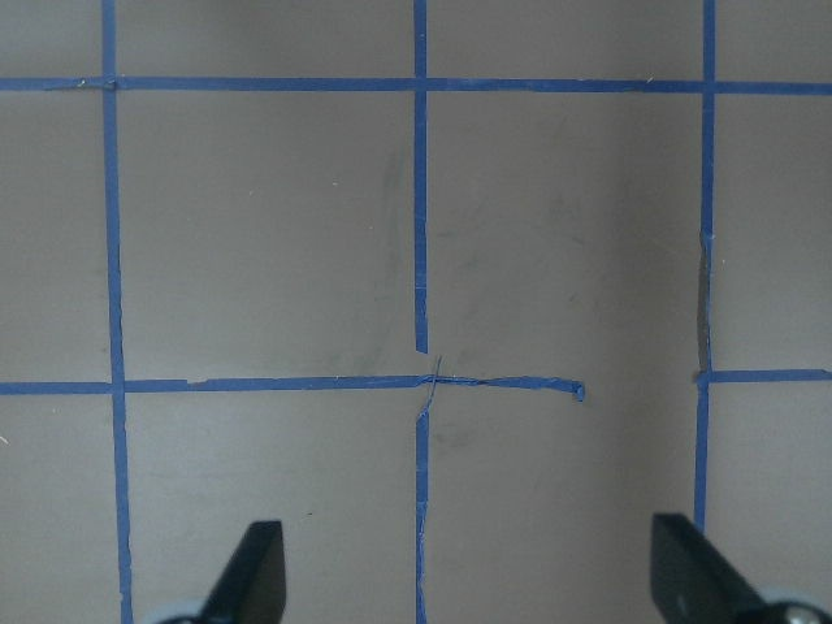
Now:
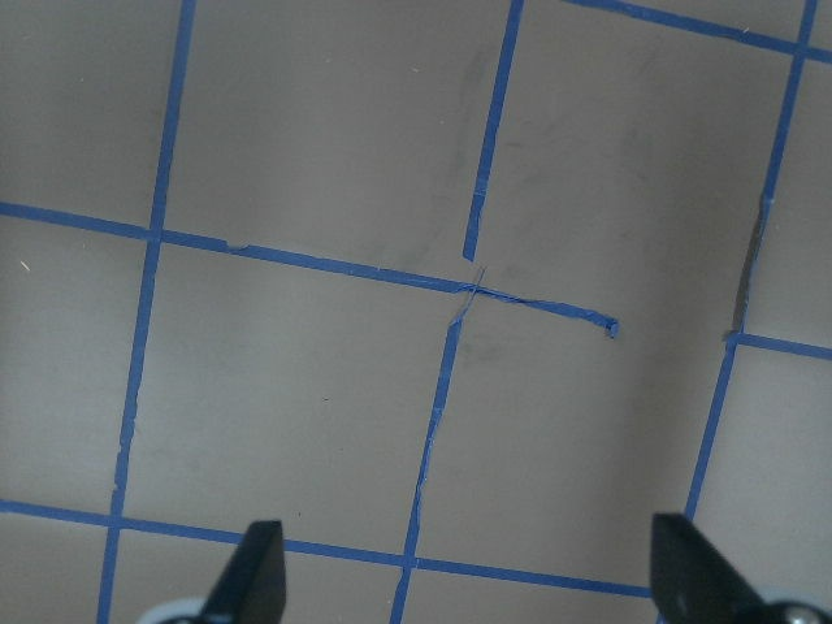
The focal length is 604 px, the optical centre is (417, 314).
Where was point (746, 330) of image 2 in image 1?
[715, 368]
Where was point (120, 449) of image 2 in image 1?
[121, 597]
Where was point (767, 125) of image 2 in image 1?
[691, 165]
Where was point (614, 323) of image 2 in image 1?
[579, 386]
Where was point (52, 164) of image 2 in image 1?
[12, 339]
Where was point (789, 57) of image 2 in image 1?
[699, 96]
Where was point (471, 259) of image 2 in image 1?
[425, 351]
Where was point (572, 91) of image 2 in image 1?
[491, 173]
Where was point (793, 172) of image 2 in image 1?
[728, 205]
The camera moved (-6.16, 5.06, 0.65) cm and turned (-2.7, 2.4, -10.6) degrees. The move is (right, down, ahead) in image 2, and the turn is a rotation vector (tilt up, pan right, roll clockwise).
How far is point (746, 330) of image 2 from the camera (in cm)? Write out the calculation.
In image 1: (715, 368)
Lens distortion: small
Without the rotation = (715, 368) rotated by (2.7, -2.4, 10.6) degrees = (671, 389)
Disparity in x = 671 - 746 = -75 px
Pixels from centre = 671 - 417 = 254 px
Depth = (focal length · move right - pixels from centre · move ahead) / disparity = (604 · (-6.16) - 254 · 0.65) / (-75) = (-3720.64 - 165.1) / (-75) = -3885.74 / (-75) = 51.8 cm
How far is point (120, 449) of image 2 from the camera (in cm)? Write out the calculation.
In image 1: (121, 597)
Lens distortion: small
Without the rotation = (121, 597) rotated by (2.7, -2.4, 10.6) degrees = (50, 508)
Disparity in x = 50 - 120 = -70 px
Pixels from centre = 50 - 417 = -367 px
Depth = (focal length · move right - pixels from centre · move ahead) / disparity = (604 · (-6.16) - (-367) · 0.65) / (-70) = (-3720.64 - (-238.55)) / (-70) = -3482.09 / (-70) = 49.7 cm
